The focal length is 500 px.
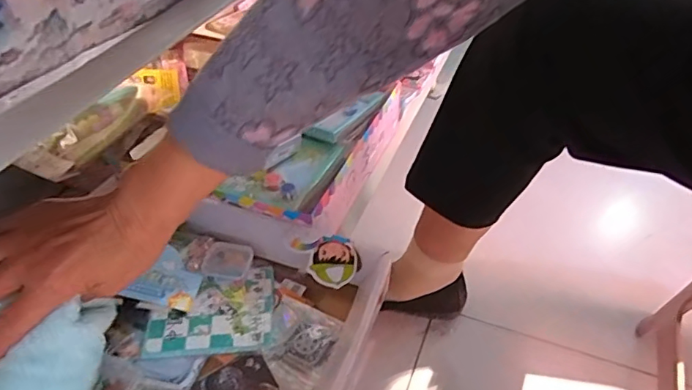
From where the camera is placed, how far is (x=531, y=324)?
70.2cm

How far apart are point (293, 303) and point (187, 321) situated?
103 millimetres

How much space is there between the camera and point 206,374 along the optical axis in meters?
0.456

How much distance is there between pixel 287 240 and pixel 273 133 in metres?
0.187

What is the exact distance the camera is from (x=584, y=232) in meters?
0.813

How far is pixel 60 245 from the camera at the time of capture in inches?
14.03

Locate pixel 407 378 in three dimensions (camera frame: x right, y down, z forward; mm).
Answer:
(80, 239, 636)

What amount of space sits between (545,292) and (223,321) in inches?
19.49

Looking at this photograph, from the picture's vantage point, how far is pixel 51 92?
22.8 centimetres

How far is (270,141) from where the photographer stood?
1.142 ft

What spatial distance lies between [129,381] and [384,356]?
32.9 cm

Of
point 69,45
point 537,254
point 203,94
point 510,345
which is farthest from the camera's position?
point 537,254

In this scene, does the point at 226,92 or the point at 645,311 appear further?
the point at 645,311

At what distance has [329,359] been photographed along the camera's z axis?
461 millimetres

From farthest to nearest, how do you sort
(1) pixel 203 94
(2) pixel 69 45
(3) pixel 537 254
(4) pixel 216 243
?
(3) pixel 537 254
(4) pixel 216 243
(1) pixel 203 94
(2) pixel 69 45

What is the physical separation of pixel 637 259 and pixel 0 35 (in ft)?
2.767

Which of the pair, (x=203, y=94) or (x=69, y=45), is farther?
(x=203, y=94)

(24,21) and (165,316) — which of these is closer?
(24,21)

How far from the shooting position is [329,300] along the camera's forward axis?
20.29 inches

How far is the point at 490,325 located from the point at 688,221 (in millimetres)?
382

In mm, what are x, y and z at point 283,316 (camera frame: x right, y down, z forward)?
(-62, 121, 496)

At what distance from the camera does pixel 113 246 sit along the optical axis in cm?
36.3

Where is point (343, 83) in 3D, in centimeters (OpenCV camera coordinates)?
(-0.1, -7.0, 32.6)
